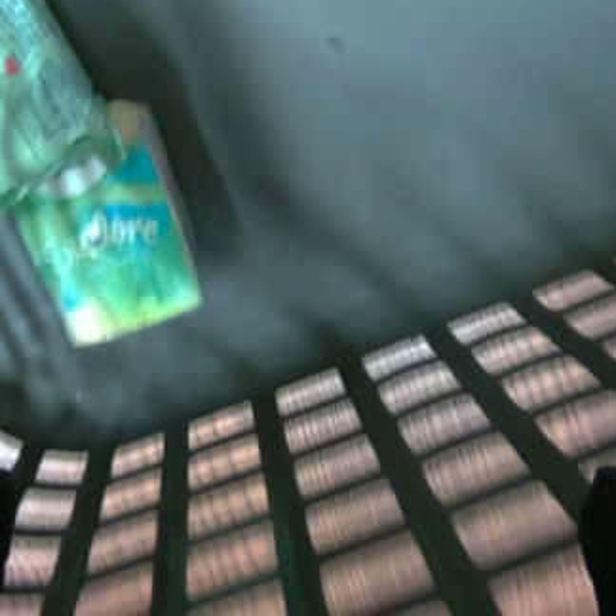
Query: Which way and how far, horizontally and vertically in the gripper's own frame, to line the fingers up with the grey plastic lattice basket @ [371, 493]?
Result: 0.9 in to the right, 2.4 in down
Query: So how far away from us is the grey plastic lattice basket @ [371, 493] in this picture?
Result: 7.0 in
